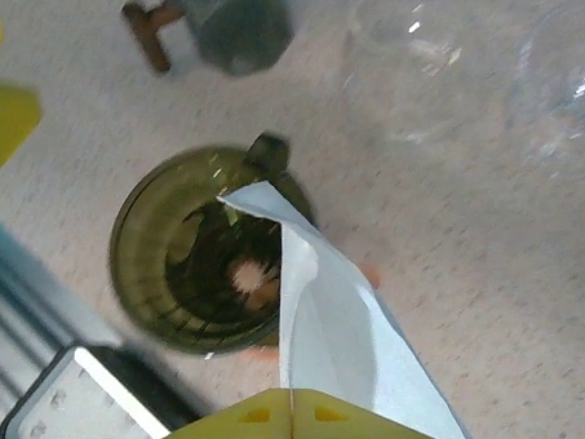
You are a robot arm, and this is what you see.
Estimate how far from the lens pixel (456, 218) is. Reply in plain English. Roughly 0.394 metres.
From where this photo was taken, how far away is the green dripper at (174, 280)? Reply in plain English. About 0.281 metres.
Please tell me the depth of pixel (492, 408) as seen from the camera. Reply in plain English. Approximately 0.353 metres.
